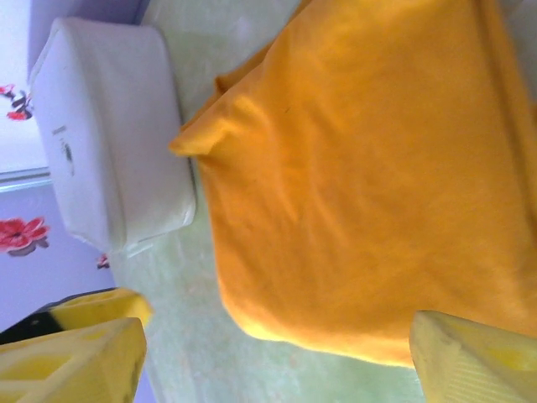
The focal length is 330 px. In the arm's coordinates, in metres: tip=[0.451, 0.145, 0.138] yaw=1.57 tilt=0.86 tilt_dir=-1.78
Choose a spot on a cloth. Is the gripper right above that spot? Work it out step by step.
Cloth: pixel (366, 151)
Where the gripper would land: (421, 242)
Gap right in the image ≈ -0.038 m
Gap up in the image ≈ 0.038 m
Image right, in the arm's axes = (cos(yaw), sin(yaw)) = (cos(1.57), sin(1.57)) = (0.001, 1.000)
Image up, in the arm's axes = (-sin(yaw), cos(yaw)) = (-1.000, 0.001)
Move = gap right · image right + gap up · image up = -0.038 · (0.001, 1.000) + 0.038 · (-1.000, 0.001) = (-0.038, -0.038) m
Target = tip + move = (0.451, 0.145) + (-0.038, -0.038) = (0.413, 0.107) m
Length of the move = √((-0.038)² + (-0.038)²) = 0.054 m
Lined up (within 0.02 m)? 0.054 ≥ 0.02, so no
